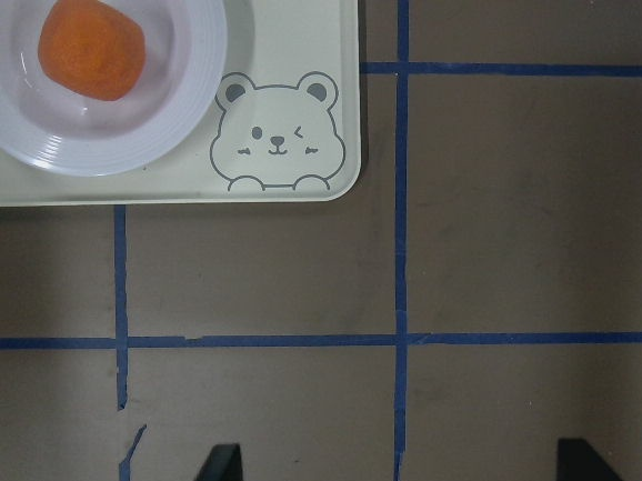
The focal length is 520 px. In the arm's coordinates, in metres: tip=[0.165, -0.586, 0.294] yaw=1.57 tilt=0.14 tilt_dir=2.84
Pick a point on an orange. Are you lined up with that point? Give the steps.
Orange: pixel (92, 47)
Where the gripper would land: (359, 338)
Gap right in the image ≈ -0.201 m
Gap up in the image ≈ 0.235 m
Image right, in the arm's axes = (cos(yaw), sin(yaw)) = (cos(1.57), sin(1.57)) = (0.001, 1.000)
Image up, in the arm's axes = (-sin(yaw), cos(yaw)) = (-1.000, 0.001)
Move = gap right · image right + gap up · image up = -0.201 · (0.001, 1.000) + 0.235 · (-1.000, 0.001) = (-0.235, -0.201) m
New position = tip + move = (0.165, -0.586) + (-0.235, -0.201) = (-0.070, -0.787) m
Distance to move = √((-0.235)² + (-0.201)²) = 0.309 m
Lined up (within 0.02 m)? 0.309 ≥ 0.02, so no
